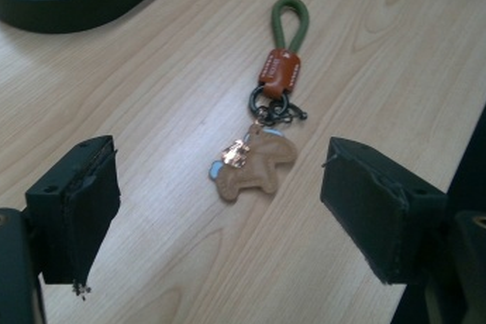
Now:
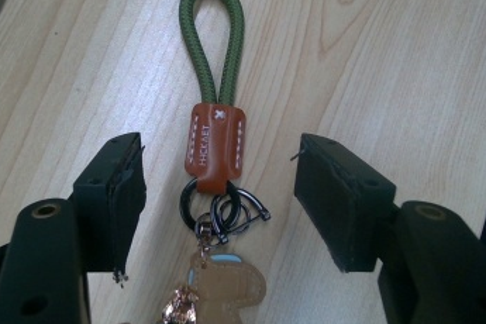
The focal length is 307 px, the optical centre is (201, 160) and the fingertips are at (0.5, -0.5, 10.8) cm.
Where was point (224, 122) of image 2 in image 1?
[288, 60]
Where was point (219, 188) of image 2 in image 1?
[277, 93]
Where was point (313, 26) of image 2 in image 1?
[350, 37]
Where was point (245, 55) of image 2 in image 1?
[307, 39]
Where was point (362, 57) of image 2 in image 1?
[379, 59]
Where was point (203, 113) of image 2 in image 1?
[276, 53]
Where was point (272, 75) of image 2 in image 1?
[320, 54]
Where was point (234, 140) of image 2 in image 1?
[292, 71]
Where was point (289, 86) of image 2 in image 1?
[329, 62]
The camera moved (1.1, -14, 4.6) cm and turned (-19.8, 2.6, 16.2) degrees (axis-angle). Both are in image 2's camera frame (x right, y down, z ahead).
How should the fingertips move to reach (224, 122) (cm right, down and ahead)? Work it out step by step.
Same point in image 1: (288, 60)
Lens distortion: small
Without the rotation = (288, 60) rotated by (19.8, -2.6, -16.2) degrees = (236, -100)
Shift in y = -100 - 122 = -222 px
Pixels from centre = -100 - 160 = -260 px
Depth = (focal length * move down - pixels from centre * move ahead) / shift = (307 * (-14) - (-260) * 4.6) / (-222) = (-4298 - (-1196)) / (-222) = -3102 / (-222) = 14.0 cm
Right of the camera = (x - centre x) * depth / focal length = (224 - 201) * 14.0 / 307 = 1.0 cm
Down from the camera = (y - centre y) * depth / focal length = (122 - 160) * 14.0 / 307 = -1.7 cm
Offset = (right, down, depth) - fingertips = (1.0, -1.7, 14.0) - (0.5, -0.5, 10.8) = (0.5, -1.2, 3.2) cm
If I closed now, would that point be between the fingertips? no
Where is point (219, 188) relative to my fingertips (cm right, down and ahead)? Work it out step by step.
Same point in image 1: (277, 93)
Lens distortion: small
Without the rotation = (277, 93) rotated by (19.8, -2.6, -16.2) degrees = (232, -51)
Shift in y = -51 - 188 = -239 px
Pixels from centre = -51 - 160 = -211 px
Depth = (focal length * move down - pixels from centre * move ahead) / shift = (307 * (-14) - (-211) * 4.6) / (-239) = (-4298 - (-970.6)) / (-239) = -3327.4 / (-239) = 13.9 cm
Right of the camera = (x - centre x) * depth / focal length = (219 - 201) * 13.9 / 307 = 0.8 cm
Down from the camera = (y - centre y) * depth / focal length = (188 - 160) * 13.9 / 307 = 1.3 cm
Offset = (right, down, depth) - fingertips = (0.8, 1.3, 13.9) - (0.5, -0.5, 10.8) = (0.3, 1.8, 3.1) cm
If I closed now, would that point be between the fingertips? no
